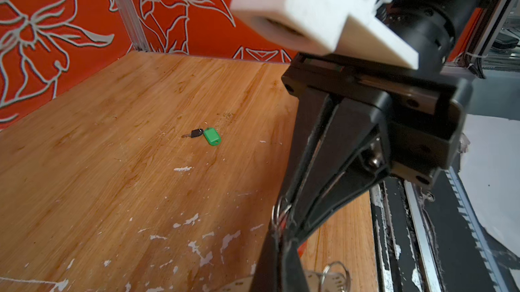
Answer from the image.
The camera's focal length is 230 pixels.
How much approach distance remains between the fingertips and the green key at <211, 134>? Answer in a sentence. In the gripper's forward direction, the gap from the tips to the green key at <211, 134> measures 30.4cm.
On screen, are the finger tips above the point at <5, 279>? Yes.
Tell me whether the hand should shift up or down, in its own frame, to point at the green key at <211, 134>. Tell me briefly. It's down.
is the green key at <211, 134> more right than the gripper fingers No.
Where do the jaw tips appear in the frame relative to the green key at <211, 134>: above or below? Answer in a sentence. The jaw tips appear below the green key at <211, 134> in the frame.
